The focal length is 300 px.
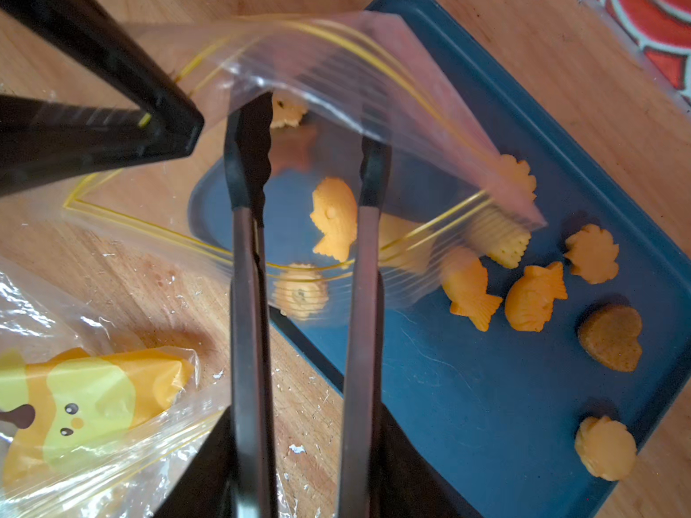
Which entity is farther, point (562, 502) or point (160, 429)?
point (562, 502)

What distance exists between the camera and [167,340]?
21.4 centimetres

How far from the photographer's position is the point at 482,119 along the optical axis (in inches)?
10.52

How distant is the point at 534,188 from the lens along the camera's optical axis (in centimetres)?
25.8

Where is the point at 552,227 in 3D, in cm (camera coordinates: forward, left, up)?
(27.5, -17.1, 2.5)

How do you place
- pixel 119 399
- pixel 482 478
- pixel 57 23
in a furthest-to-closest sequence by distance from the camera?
pixel 482 478, pixel 119 399, pixel 57 23

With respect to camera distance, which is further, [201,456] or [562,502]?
[562,502]

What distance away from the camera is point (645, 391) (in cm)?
28.7

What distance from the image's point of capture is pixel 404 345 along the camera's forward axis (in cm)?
24.6

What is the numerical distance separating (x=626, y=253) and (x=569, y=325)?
79mm

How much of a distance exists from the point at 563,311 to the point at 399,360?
144mm

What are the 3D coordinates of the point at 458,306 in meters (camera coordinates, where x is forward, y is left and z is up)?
(0.243, -0.084, -0.034)

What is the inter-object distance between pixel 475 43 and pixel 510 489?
33.9 centimetres

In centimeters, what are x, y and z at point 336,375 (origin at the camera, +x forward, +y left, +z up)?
(23.6, 0.9, -8.5)

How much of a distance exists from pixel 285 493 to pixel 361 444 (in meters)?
0.204

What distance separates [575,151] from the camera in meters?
0.276

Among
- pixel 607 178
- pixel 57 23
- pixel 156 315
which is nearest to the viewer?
pixel 57 23

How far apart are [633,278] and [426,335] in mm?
188

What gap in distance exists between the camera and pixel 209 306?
222mm

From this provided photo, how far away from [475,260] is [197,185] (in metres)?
0.225

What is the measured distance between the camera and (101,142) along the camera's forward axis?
7.4cm

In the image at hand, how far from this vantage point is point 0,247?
0.191 metres

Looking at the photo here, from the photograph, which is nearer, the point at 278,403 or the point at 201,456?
the point at 201,456
